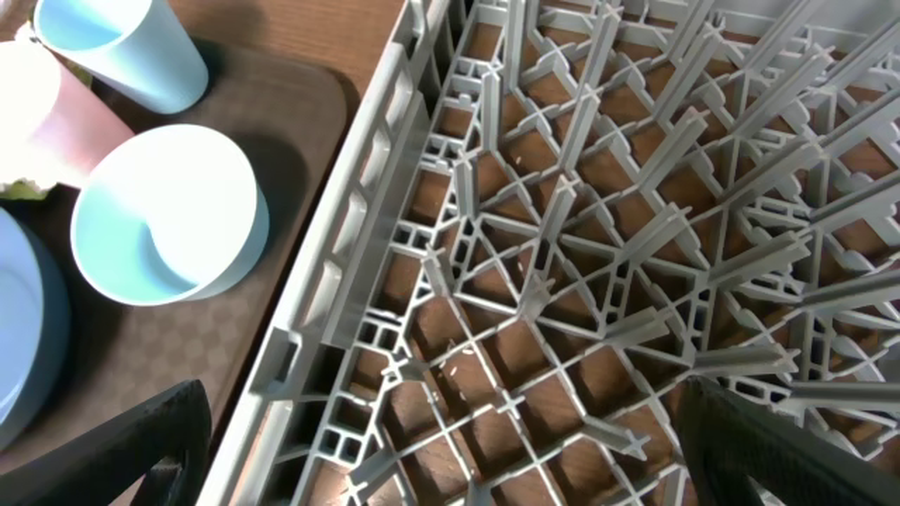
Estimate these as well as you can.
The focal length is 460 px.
You point straight at the pink cup seen at (63, 131) after moving 235 millimeters left and 23 millimeters up.
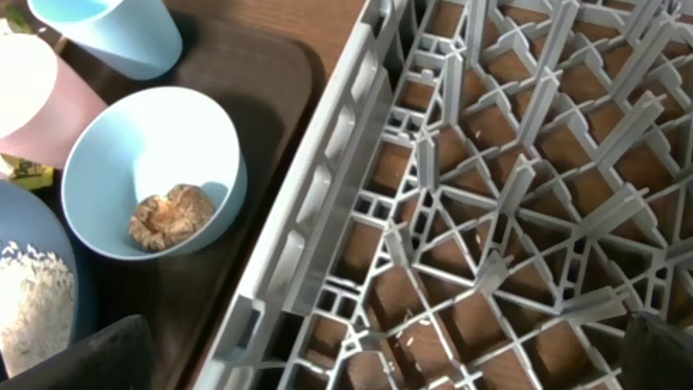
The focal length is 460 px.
You point straight at the light blue cup seen at (110, 13) after moving 185 millimeters left and 51 millimeters up.
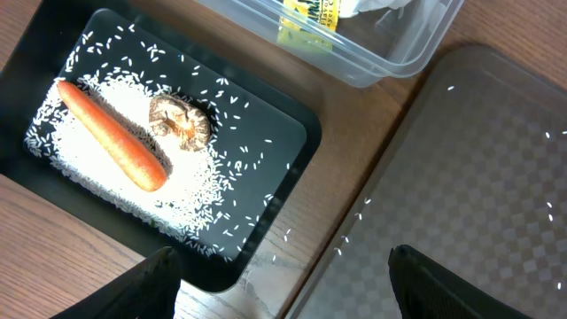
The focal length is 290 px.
You point straight at the black tray seen at (46, 45) after moving 225 millimeters left and 51 millimeters up.
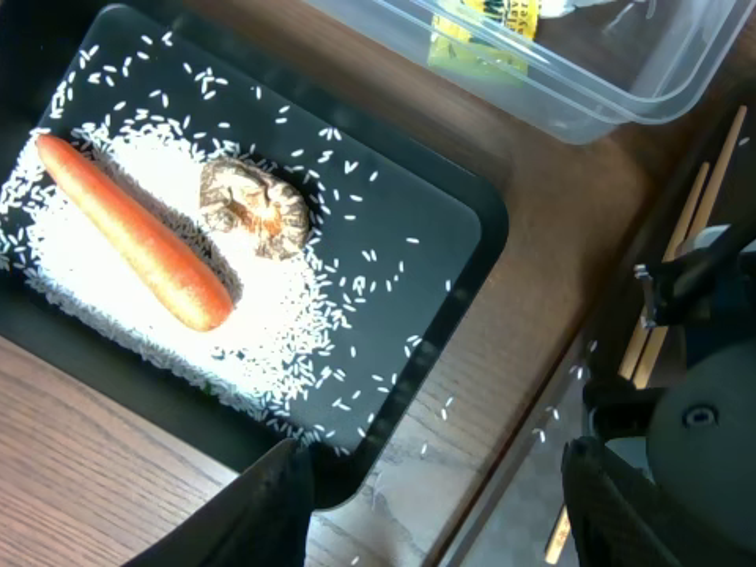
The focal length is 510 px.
You point straight at the black tray seen at (41, 29) after moving 209 millimeters left and 75 millimeters up.
